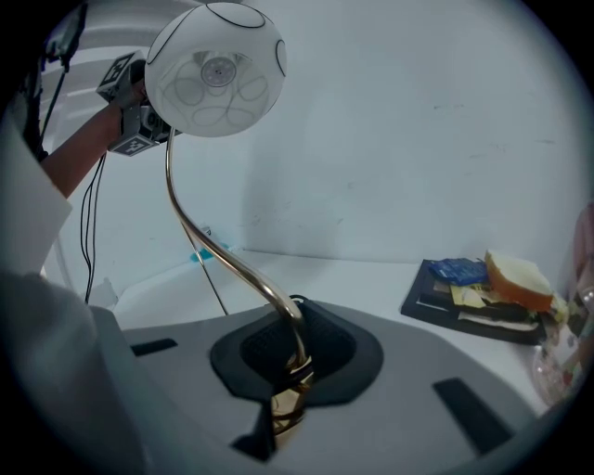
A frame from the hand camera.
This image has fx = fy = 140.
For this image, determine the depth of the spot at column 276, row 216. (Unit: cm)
Estimated at 46.0 cm.
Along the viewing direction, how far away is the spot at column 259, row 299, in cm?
Approximately 26.1 cm.
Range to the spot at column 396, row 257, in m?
Depth: 0.278 m.
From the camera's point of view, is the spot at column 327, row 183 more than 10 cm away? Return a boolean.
true
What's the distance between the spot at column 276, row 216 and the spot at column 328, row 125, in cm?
Roughly 30.5 cm.
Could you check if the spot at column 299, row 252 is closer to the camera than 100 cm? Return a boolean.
true
